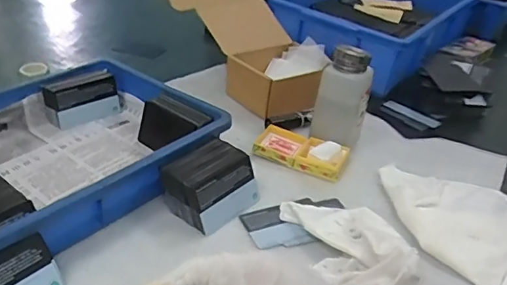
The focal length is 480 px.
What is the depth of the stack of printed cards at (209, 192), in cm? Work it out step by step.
Edge pixels: (167, 205), (250, 159)
Actual size ≈ 10.0 cm
Size in pixels = sqrt((250 - 167)^2 + (205 - 159)^2) = 95 px
Distance from the camera = focal length * actual size / size in pixels = 480 * 10.0 / 95 = 50.5 cm
